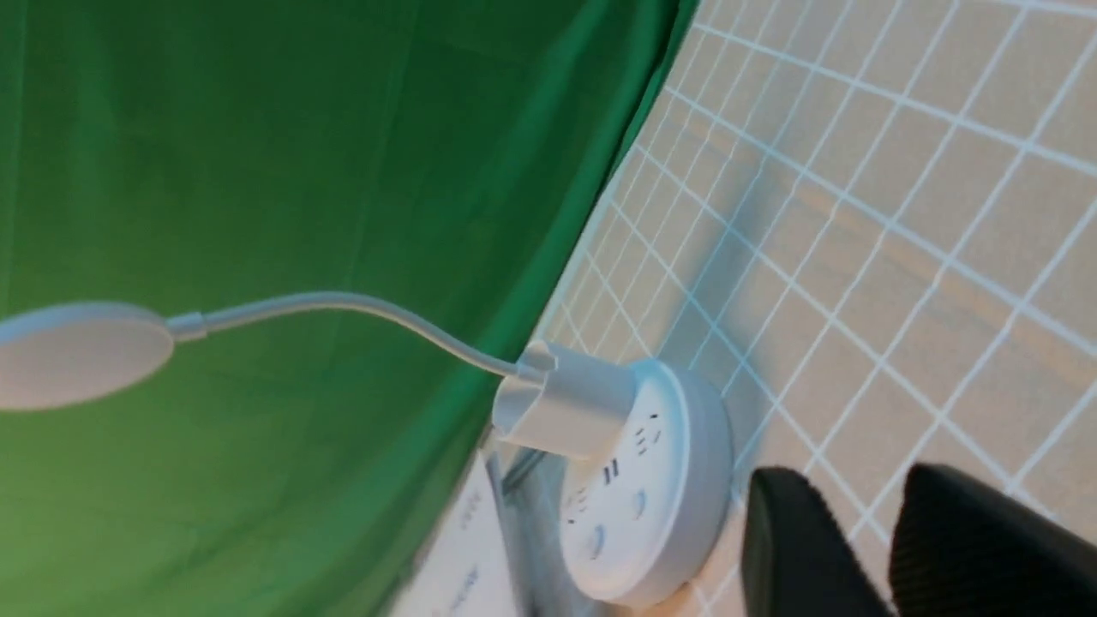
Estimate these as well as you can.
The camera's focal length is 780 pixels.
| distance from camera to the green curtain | 23.4 inches |
